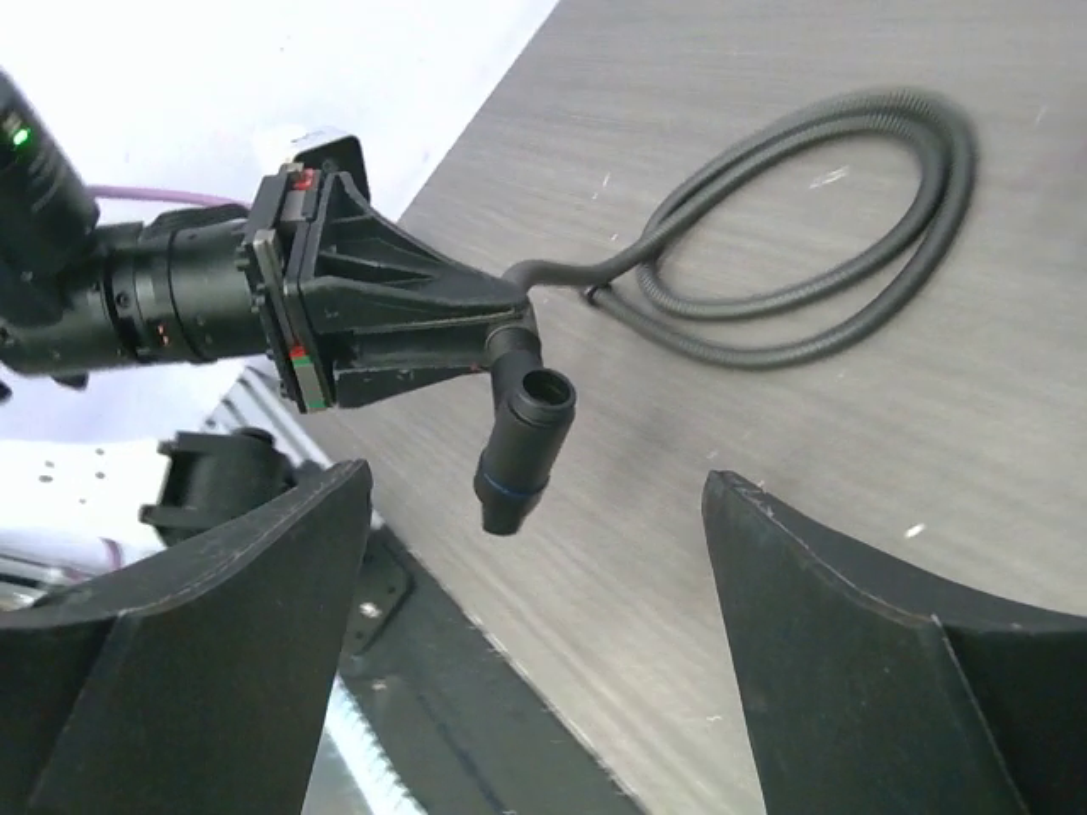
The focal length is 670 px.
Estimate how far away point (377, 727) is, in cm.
43.7
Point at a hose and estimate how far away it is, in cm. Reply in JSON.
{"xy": [919, 119], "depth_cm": 40.0}
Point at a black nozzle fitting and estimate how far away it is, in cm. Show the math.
Location: (534, 394)
Edge pixels: (493, 429), (565, 440)
Size in the image = sqrt((565 - 493)**2 + (440 - 429)**2) = 73 px
Physical size ~ 2.3 cm
Distance = focal length * physical size / size in the image = 670 * 2.3 / 73 = 21.1 cm
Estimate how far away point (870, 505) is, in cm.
33.1
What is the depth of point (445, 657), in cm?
43.2
